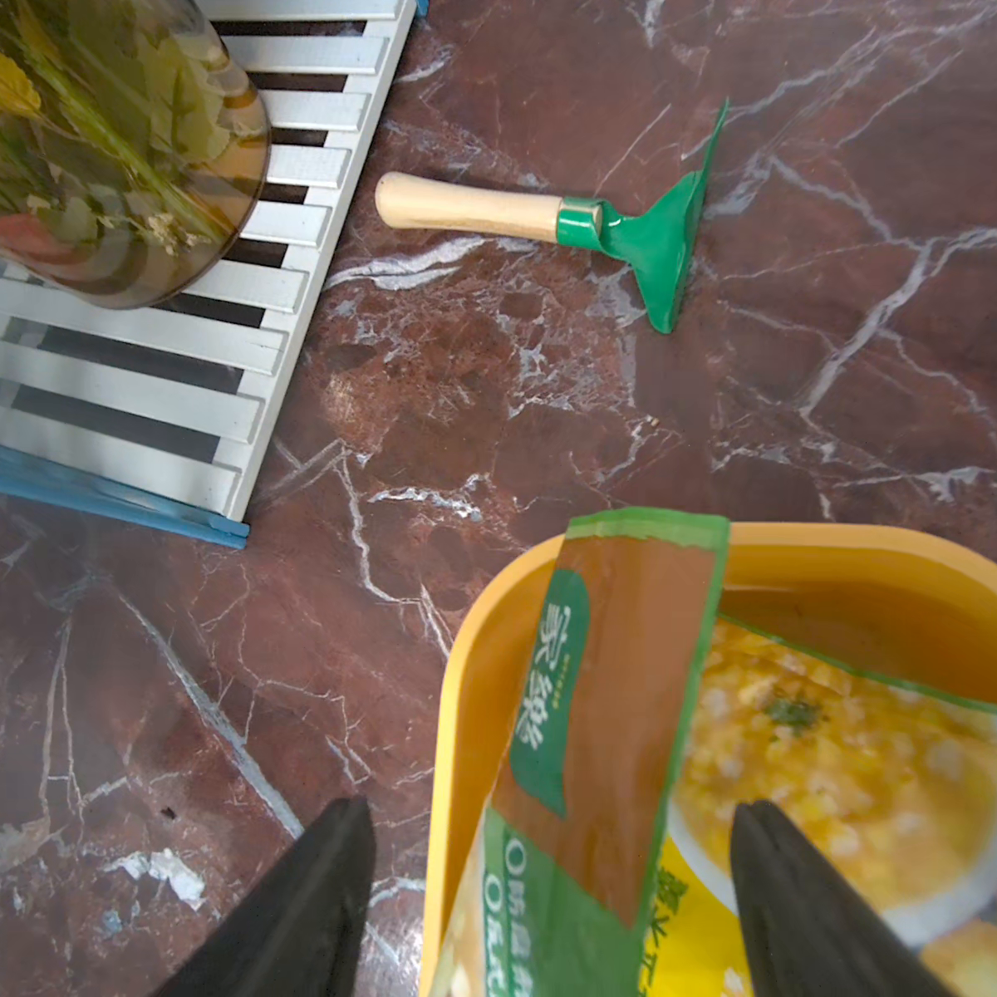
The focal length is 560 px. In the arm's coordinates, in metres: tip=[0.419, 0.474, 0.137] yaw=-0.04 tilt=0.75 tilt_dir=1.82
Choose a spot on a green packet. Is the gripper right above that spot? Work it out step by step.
Green packet: pixel (597, 691)
Where the gripper would land: (562, 809)
Error right in the picture: about 0.006 m
Error up in the picture: about 0.019 m
Picture right, in the arm's axes = (cos(yaw), sin(yaw)) = (cos(-0.04), sin(-0.04)) = (0.999, -0.040)
Picture up, in the arm's axes = (-sin(yaw), cos(yaw)) = (0.040, 0.999)
Move = error right * picture right + error up * picture up = 0.006 * (0.999, -0.040) + 0.019 * (0.040, 0.999) = (0.007, 0.019) m
Target = tip + move = (0.419, 0.474) + (0.007, 0.019) = (0.426, 0.493) m
Length of the move = sqrt(0.007^2 + 0.019^2) = 0.02025 m
Lined up (within 0.02 m)? 0.02025 >= 0.02, so no
